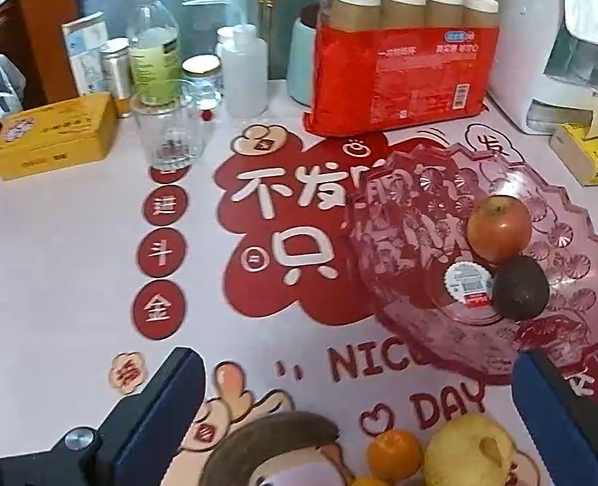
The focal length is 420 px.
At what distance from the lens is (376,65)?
1.518 feet

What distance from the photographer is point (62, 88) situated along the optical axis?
1.870 ft

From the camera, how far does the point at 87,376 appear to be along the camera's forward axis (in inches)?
12.84

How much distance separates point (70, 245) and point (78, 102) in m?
0.235

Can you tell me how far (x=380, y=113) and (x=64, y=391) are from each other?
0.481 meters

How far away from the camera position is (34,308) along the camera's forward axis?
14.41 inches

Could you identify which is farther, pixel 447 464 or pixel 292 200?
pixel 292 200

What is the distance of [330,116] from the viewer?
0.508 m

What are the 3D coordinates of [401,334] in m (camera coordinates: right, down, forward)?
(0.073, 0.066, 0.288)

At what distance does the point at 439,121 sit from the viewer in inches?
22.71

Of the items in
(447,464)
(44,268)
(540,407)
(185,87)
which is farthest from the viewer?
(185,87)

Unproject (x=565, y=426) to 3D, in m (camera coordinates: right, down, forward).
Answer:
(0.057, 0.041, 0.071)

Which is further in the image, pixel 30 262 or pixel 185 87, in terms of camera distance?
pixel 185 87

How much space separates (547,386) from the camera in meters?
0.083

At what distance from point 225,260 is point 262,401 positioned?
148 mm

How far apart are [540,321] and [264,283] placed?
267mm

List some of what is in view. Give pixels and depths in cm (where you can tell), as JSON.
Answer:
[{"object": "yellow tin", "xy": [55, 137], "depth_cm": 47.3}, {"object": "dark avocado", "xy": [521, 285], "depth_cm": 32.9}, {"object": "brown overripe banana", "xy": [247, 472], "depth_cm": 26.5}, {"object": "red apple", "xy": [500, 228], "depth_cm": 36.9}, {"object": "yellow pear", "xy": [466, 459], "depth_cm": 23.2}, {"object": "pink glass fruit bowl", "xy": [579, 316]}]

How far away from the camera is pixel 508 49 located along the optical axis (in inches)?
20.69
